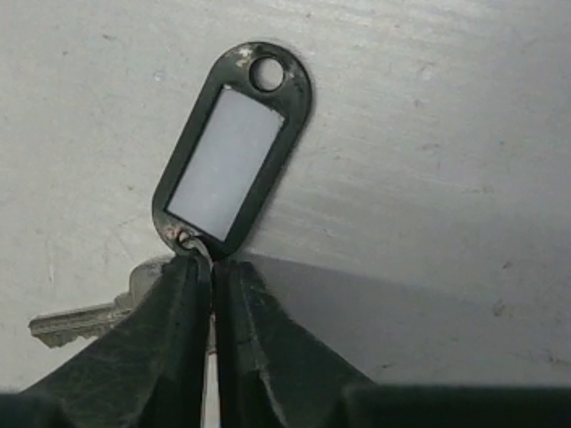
<question>I need to know: is point (x=492, y=181) over 20 cm from the camera?</question>
<answer>no</answer>
<question>Can you tell how far point (x=80, y=92) is from the camera (cm)?</question>
<answer>15.6</answer>
<question>Estimate depth: point (x=380, y=88). (in cm)</question>
<answer>13.6</answer>
<question>Quick one: depth of point (x=549, y=188) (cm)?</question>
<answer>13.1</answer>
<question>I'd like the distance from the camera to point (x=390, y=42). (in cm)</question>
<answer>13.3</answer>
